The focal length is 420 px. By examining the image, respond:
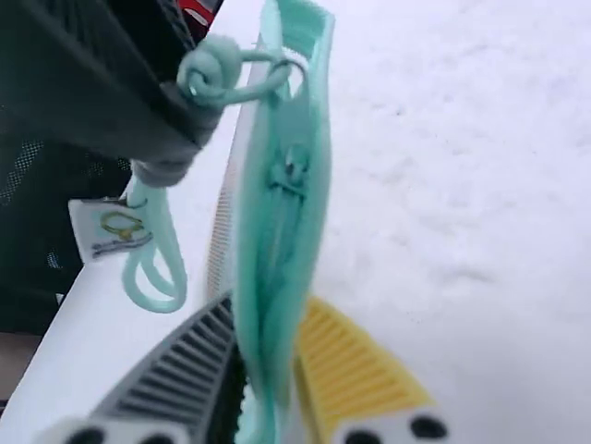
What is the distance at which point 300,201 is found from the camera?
4.13 inches

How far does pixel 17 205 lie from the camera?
1.665 feet

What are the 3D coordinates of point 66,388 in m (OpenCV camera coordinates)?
(-0.197, 0.143, 0.358)

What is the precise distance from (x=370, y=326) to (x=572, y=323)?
87 mm

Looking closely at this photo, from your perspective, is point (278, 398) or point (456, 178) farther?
point (456, 178)

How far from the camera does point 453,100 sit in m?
0.238

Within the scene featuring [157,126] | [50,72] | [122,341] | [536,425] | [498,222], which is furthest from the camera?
[122,341]

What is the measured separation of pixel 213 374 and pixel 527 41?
0.770 ft

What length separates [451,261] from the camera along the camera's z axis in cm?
20.2

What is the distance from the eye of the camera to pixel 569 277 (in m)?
0.170

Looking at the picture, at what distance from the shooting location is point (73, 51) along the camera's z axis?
0.233 feet

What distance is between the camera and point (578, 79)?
7.87 inches

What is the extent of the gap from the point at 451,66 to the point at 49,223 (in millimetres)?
521

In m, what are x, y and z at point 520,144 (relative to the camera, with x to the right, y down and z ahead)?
(0.110, -0.038, 0.205)

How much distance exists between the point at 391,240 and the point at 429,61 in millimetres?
119

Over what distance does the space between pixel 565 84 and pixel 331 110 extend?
145mm

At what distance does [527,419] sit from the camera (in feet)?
0.523

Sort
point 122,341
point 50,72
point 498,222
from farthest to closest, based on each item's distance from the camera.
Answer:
point 122,341, point 498,222, point 50,72

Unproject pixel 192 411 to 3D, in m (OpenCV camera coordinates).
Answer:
(-0.020, 0.037, 0.081)

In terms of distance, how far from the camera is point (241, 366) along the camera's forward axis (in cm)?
10.2

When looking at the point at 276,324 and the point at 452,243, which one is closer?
the point at 276,324

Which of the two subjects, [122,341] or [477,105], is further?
[122,341]
